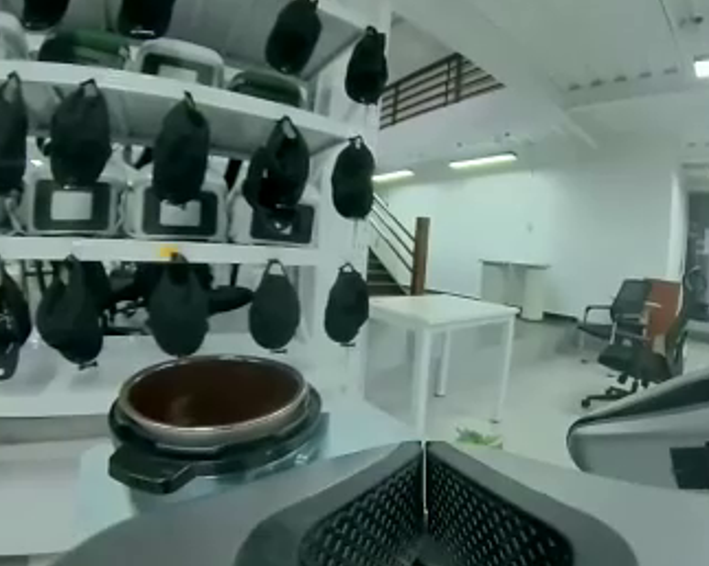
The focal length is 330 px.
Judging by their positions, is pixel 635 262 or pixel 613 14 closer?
pixel 613 14

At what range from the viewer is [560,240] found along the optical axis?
3745 mm

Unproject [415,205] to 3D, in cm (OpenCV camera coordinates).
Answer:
(102.7, -134.2, 553.0)

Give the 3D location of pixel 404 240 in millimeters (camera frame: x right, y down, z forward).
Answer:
(782, -677, 5167)

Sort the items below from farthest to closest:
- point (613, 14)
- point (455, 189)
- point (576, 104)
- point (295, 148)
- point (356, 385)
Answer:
point (455, 189), point (576, 104), point (613, 14), point (356, 385), point (295, 148)

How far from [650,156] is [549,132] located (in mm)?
1343

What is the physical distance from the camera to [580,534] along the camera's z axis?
4.6cm

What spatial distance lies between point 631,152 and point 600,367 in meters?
2.666

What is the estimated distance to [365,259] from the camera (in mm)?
1157

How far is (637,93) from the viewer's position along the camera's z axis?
2.066 m

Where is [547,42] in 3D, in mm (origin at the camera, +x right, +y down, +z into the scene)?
(1494, -1998, 2057)

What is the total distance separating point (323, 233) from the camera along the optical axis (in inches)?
50.64

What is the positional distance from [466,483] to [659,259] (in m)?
4.414

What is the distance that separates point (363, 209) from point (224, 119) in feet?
1.690

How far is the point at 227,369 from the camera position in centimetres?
48.9

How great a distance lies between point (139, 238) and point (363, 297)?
0.711m

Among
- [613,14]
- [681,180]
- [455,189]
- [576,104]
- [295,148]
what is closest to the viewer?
[295,148]

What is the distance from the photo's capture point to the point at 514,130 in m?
3.799

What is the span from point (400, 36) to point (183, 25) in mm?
3592

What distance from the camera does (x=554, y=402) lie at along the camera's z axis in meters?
2.124

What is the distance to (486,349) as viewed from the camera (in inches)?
132.10

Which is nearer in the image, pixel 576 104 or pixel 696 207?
pixel 576 104
